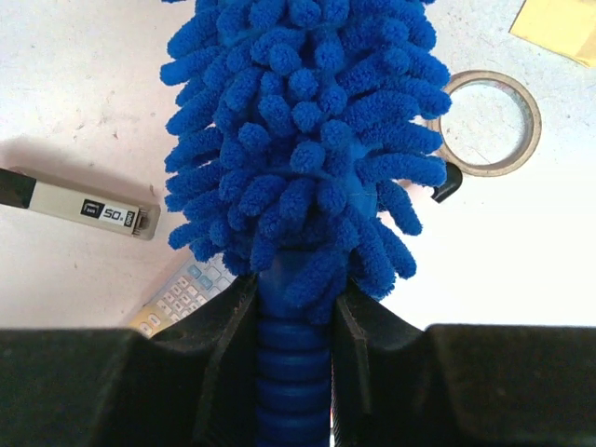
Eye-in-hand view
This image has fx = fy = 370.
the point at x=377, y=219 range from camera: 11.8 cm
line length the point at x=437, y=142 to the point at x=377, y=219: 2.9 cm
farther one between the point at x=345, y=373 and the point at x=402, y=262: the point at x=402, y=262
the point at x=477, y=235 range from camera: 31.0 cm
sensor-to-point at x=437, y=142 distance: 10.7 cm
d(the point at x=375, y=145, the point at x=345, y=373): 6.5 cm
